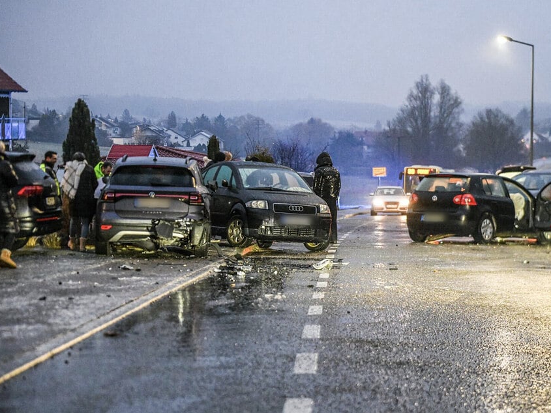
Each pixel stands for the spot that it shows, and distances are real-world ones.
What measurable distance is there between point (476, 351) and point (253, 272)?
20.7 ft

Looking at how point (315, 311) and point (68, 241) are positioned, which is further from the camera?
point (68, 241)

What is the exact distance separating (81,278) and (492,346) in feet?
19.0

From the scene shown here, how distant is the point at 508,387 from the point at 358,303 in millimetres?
4234

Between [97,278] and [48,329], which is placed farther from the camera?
[97,278]

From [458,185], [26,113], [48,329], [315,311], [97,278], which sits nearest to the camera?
[48,329]

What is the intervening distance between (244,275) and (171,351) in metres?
5.77

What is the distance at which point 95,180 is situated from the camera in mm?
16655

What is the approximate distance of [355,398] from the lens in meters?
5.88

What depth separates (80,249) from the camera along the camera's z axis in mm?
16438

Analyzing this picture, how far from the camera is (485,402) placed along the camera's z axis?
5.86m

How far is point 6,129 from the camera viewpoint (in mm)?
52265

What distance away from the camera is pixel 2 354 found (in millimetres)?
6976

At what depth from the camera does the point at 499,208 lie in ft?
70.5

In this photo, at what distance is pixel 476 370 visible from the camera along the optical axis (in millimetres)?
6858

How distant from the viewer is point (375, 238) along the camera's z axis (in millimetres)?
23712

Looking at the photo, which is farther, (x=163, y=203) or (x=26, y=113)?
(x=26, y=113)

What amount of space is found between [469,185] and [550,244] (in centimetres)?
248

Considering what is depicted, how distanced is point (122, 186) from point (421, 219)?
8546mm

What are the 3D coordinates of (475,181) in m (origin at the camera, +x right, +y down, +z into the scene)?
(4.47, -0.56, 21.47)

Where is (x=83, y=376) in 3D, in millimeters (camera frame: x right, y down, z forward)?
(-1280, 1130, 6423)

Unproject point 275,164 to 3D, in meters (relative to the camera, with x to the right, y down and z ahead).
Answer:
(0.00, -0.86, 19.78)

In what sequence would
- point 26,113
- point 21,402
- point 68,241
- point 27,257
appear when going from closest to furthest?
point 21,402 < point 27,257 < point 68,241 < point 26,113
